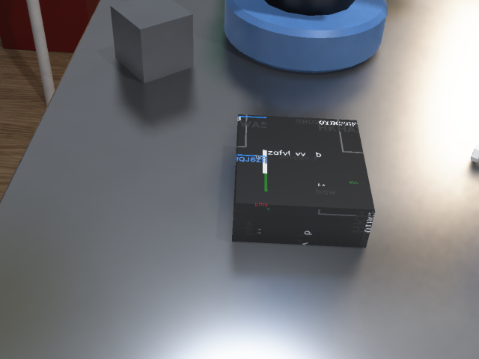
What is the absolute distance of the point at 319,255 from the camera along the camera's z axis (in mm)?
328

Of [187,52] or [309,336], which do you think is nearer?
[309,336]

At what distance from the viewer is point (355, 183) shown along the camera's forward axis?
1.083 ft

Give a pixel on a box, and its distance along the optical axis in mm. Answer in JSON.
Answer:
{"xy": [301, 182], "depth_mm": 329}

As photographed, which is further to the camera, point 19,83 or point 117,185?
point 19,83

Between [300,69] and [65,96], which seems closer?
[65,96]

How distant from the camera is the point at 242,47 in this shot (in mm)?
475

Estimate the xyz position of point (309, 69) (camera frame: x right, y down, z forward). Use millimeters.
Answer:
(52, -81, 461)

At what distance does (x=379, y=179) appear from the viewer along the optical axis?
14.86 inches

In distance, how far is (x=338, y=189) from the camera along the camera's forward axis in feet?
1.069

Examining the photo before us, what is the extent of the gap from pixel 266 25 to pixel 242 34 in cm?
2.5

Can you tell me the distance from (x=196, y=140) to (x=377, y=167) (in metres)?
0.115

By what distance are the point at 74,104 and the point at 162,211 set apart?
12.3 cm

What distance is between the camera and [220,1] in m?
0.553

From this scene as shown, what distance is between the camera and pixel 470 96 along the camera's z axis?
45.1 centimetres

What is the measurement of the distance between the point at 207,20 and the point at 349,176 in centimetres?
24.7

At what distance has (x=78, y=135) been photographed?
15.64 inches

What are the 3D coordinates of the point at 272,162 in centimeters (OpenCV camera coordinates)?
(1.8, -0.9, 34.0)
